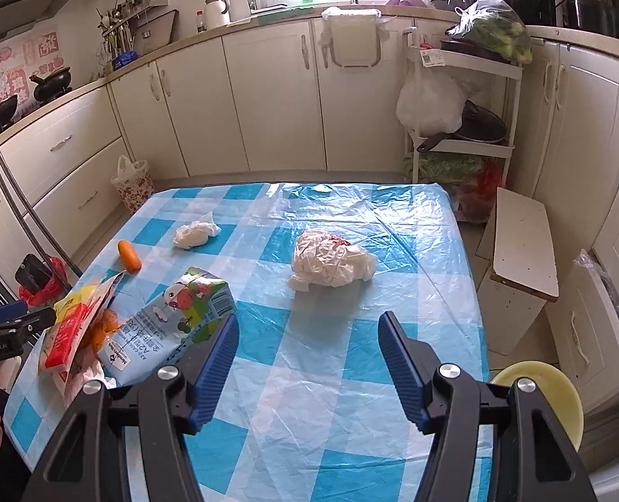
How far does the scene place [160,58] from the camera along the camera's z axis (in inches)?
34.87

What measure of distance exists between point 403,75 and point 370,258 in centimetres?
88.9

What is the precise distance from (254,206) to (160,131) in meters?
1.18

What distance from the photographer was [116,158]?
117.9 centimetres

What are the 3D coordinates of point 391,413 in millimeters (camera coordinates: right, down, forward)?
(57, 114, 163)

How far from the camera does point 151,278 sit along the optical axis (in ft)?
0.96

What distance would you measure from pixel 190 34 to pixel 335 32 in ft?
3.68

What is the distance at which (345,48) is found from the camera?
0.70 meters

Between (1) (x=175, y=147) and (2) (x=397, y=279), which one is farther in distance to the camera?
(1) (x=175, y=147)

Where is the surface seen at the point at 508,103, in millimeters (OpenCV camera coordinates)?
(740, -549, 715)

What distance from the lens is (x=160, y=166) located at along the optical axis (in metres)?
1.32

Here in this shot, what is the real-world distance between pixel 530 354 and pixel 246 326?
29.24 inches

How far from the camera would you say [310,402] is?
0.18 m

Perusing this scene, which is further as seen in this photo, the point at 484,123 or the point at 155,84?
the point at 155,84

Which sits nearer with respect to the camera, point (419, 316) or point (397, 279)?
point (419, 316)

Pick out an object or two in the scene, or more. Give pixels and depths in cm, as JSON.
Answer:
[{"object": "crumpled paper", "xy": [331, 264], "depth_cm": 22.8}]

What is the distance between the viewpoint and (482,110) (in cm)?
74.2

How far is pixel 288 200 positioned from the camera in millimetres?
368
